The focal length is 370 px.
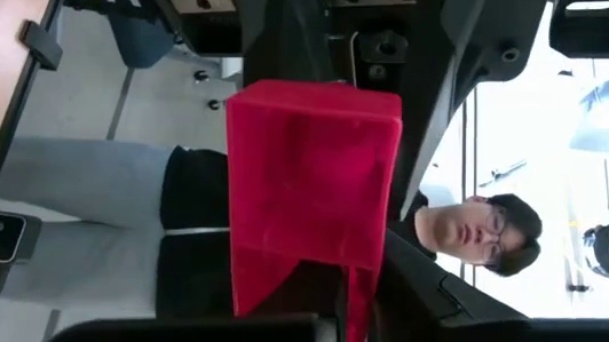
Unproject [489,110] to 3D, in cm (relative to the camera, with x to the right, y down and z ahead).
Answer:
(157.4, -51.6, 307.1)

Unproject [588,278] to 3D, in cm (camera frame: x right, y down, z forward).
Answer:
(206.6, 78.2, 256.1)

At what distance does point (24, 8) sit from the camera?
38.5 centimetres

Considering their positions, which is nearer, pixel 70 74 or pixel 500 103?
pixel 70 74

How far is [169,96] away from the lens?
2.904m

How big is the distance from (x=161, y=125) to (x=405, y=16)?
291.4 cm

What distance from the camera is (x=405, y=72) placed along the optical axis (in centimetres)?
8.7

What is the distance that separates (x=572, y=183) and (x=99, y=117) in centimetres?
329.6

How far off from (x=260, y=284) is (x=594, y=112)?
335.8cm

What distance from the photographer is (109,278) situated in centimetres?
64.0

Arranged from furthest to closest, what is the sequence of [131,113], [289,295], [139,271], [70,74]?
[131,113] → [70,74] → [139,271] → [289,295]

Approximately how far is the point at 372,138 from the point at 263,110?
0.021m

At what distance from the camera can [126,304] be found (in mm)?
649

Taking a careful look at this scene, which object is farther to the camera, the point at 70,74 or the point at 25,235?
the point at 70,74

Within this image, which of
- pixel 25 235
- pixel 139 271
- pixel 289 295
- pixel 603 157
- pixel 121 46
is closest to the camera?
pixel 289 295

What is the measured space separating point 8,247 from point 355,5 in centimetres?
38.2

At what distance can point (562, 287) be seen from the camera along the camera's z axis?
2596mm

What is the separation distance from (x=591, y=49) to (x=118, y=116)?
2.436 m

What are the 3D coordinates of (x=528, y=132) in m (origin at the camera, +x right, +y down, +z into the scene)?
(1.843, -0.320, 2.949)

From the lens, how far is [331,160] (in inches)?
2.80

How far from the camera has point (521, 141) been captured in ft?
9.671

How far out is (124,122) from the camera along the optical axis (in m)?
2.308

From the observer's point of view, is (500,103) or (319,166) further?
(500,103)
